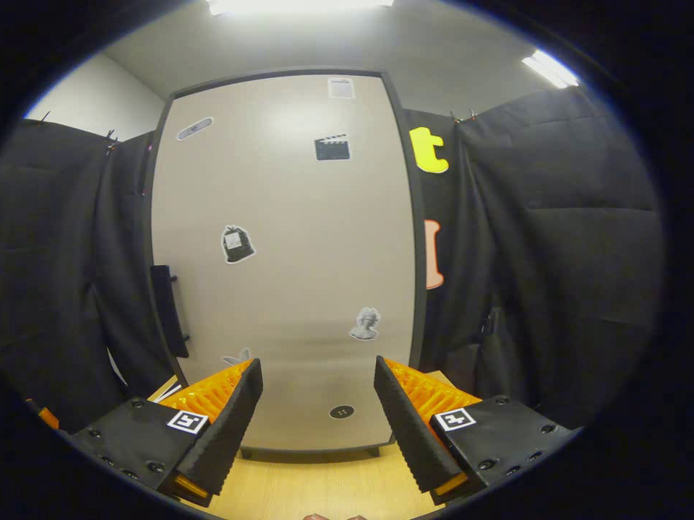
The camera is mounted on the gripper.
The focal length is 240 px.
less depth (the surface at column 375, row 143 vs the handle near column 168, row 311) = handle near column 168, row 311
depth of the cabinet door near column 286, row 261 (mm) = 273
the surface at column 351, row 409 depth (from camera) (mm) = 307
